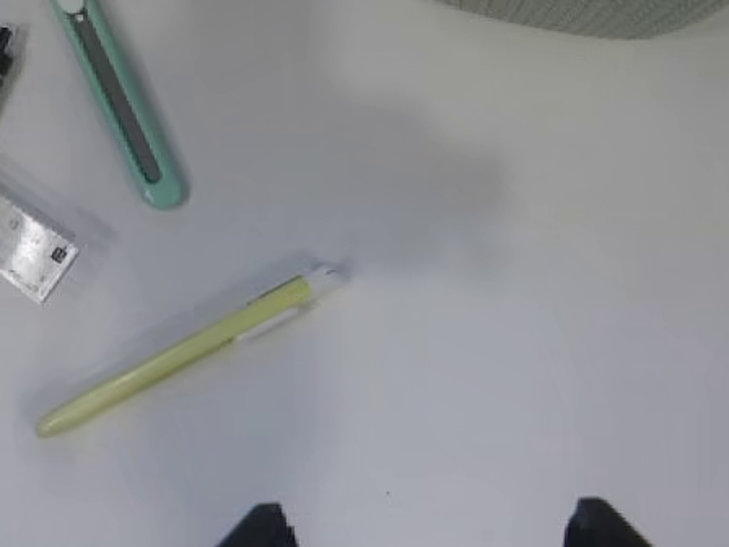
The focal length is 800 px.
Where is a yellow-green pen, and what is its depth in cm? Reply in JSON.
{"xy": [274, 306], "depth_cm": 30.6}
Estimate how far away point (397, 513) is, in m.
0.324
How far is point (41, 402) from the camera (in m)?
0.313
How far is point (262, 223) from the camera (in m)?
0.318
